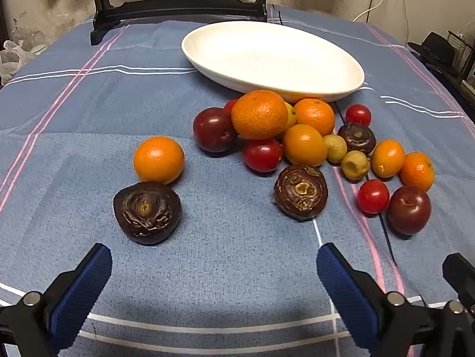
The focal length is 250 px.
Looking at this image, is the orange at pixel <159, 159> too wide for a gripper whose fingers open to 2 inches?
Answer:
No
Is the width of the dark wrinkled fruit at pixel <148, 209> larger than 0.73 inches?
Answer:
Yes
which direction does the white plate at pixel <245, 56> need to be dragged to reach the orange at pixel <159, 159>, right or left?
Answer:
left
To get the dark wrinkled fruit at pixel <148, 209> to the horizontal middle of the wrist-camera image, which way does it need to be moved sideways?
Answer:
right
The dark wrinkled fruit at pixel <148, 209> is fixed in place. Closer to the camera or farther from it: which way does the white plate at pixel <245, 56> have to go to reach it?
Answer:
closer
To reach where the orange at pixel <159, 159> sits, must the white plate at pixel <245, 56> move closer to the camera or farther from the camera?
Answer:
closer
